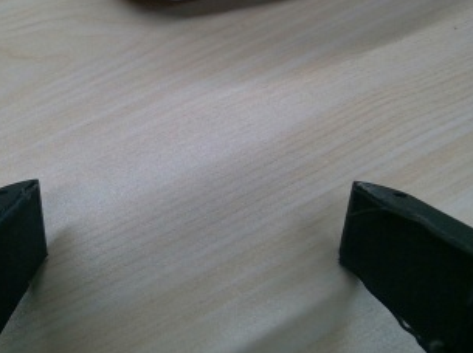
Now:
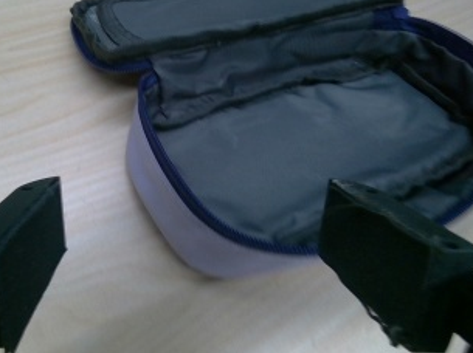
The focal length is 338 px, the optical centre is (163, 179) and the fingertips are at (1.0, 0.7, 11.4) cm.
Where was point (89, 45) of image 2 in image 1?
out of view
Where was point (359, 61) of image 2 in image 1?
out of view
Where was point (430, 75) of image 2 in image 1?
out of view
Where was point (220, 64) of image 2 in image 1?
out of view
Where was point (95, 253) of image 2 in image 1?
[40, 8]
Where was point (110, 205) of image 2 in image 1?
out of view
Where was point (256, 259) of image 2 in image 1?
out of view
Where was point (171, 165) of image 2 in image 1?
out of view
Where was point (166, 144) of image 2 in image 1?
out of view
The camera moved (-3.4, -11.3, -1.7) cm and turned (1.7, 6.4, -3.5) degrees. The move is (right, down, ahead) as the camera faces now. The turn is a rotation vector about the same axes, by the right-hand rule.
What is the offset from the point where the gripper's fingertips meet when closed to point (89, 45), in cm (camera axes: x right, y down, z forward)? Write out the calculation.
Match in image 1: out of view, so can't triangulate
Depth ≈ 20.1 cm
Right of the camera = (x - centre x) * depth / focal length = (89 - 163) * 20.1 / 338 = -4.4 cm
Down from the camera = (y - centre y) * depth / focal length = (45 - 179) * 20.1 / 338 = -8.0 cm
Offset = (right, down, depth) - fingertips = (-4.4, -8.0, 20.1) - (1.0, 0.7, 11.4) = (-5.4, -8.7, 8.7) cm
Between the fingers? no
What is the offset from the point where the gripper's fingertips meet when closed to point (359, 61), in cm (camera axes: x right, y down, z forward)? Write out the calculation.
Match in image 1: out of view, so can't triangulate
Depth ≈ 24.9 cm
Right of the camera ≈ 14.6 cm
Down from the camera ≈ -8.9 cm
Offset = (right, down, depth) - fingertips = (14.6, -8.9, 24.9) - (1.0, 0.7, 11.4) = (13.6, -9.6, 13.5) cm
Between the fingers? no
